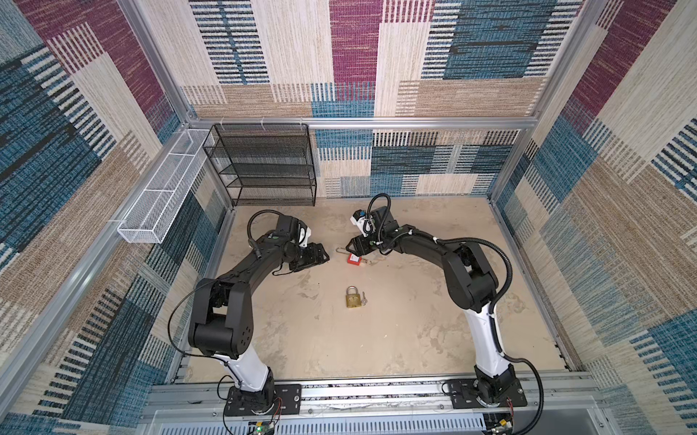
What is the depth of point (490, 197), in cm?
127.4
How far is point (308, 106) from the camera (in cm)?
94.6
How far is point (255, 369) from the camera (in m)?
0.61
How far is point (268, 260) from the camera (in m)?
0.62
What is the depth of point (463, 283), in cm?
58.1
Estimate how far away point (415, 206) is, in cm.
122.0
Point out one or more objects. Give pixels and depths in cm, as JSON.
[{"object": "aluminium base rail", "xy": [415, 405], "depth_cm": 73.2}, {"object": "black wire mesh shelf rack", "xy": [259, 164], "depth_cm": 112.7}]
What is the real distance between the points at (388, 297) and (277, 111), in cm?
74.8
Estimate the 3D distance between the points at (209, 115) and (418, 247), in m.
0.83
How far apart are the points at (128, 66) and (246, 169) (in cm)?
47.9
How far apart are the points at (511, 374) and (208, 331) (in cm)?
67.8
